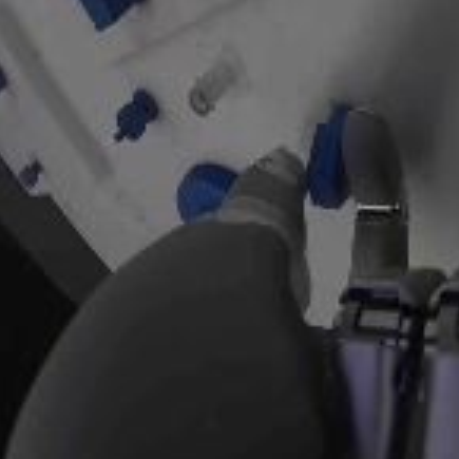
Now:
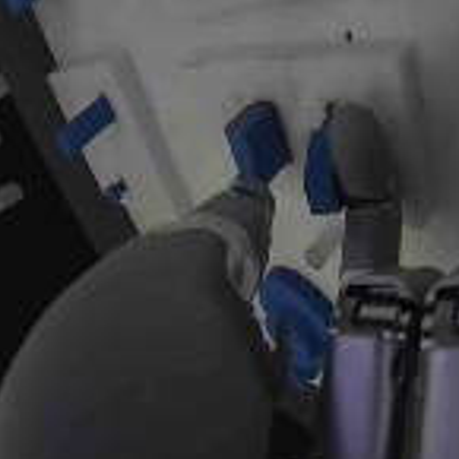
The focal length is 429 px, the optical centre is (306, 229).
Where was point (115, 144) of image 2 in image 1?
[14, 112]
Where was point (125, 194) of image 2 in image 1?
[40, 176]
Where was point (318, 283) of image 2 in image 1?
[230, 165]
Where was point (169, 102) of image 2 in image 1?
[46, 29]
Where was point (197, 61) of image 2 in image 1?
out of view
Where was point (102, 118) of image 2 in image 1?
out of view
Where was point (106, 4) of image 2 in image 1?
out of view
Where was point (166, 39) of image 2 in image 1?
out of view
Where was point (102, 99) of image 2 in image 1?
out of view
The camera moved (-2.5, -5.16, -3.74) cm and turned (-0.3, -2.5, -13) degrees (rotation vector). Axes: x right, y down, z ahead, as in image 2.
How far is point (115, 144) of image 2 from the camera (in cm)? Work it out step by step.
In image 1: (14, 112)
Lens distortion: too large to triangulate
Estimated depth ≈ 27.9 cm
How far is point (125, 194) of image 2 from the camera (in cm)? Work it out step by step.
In image 1: (40, 176)
Lens distortion: too large to triangulate
Estimated depth ≈ 32.3 cm
